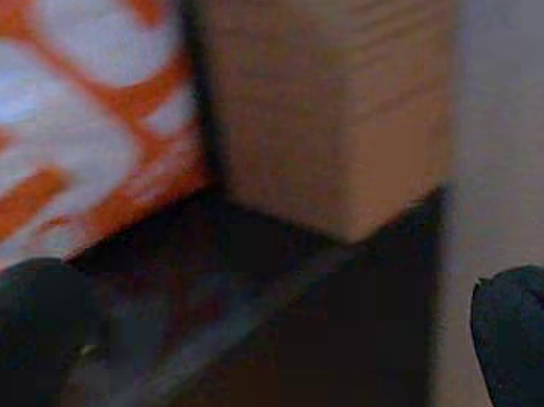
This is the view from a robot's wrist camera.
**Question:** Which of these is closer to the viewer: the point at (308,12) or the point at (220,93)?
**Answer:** The point at (308,12)

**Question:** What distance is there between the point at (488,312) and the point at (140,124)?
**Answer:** 0.478 meters

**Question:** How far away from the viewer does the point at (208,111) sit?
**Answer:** 0.623 meters

